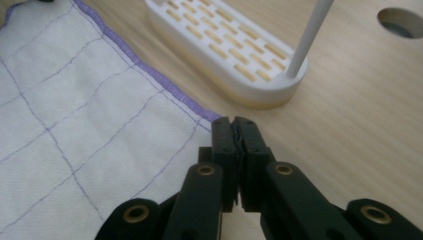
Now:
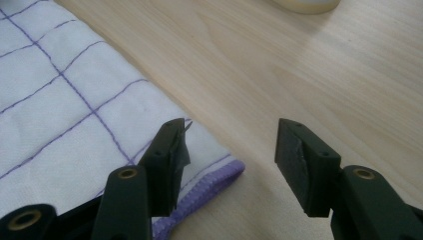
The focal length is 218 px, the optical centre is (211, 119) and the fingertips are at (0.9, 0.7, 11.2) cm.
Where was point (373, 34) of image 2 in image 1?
[325, 141]
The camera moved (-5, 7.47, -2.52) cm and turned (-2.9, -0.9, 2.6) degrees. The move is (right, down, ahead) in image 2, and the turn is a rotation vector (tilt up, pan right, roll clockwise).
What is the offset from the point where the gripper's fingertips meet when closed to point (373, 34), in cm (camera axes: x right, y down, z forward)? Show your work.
Same point in image 1: (325, 141)
Lens distortion: small
Without the rotation = (325, 141) rotated by (2.9, 0.9, -2.6) degrees = (330, 125)
Shift in y = 125 − 34 = 91 px
Pixels from centre = 125 − 119 = 6 px
Depth = (focal length × move down − pixels from centre × move ahead) ÷ shift = (218 × 7.47 − 6 × (-2.52)) ÷ 91 = (1628.46 − (-15.12)) ÷ 91 = 1643.58 ÷ 91 = 18.1 cm
Right of the camera ≈ 13.7 cm
Down from the camera ≈ -7.2 cm
From the fingertips = (right, down, depth) − fingertips = (13.7, -7.2, 18.1) − (0.9, 0.7, 11.2) = (12.8, -7.9, 6.9) cm
Between the fingers? no
